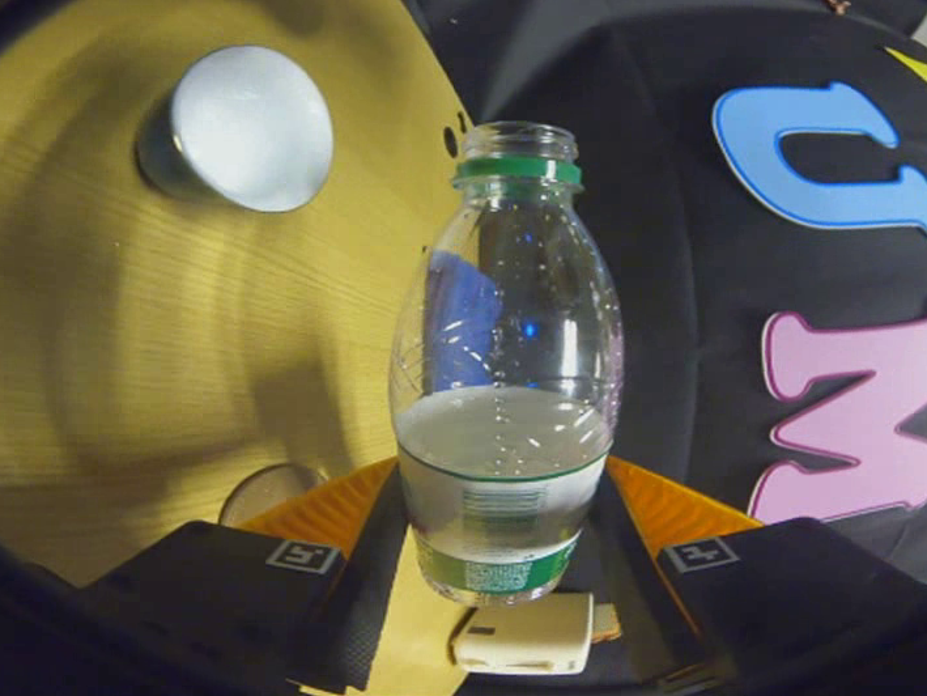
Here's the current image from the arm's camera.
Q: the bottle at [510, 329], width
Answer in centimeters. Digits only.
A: 5.8
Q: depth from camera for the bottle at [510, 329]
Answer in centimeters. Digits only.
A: 9.6
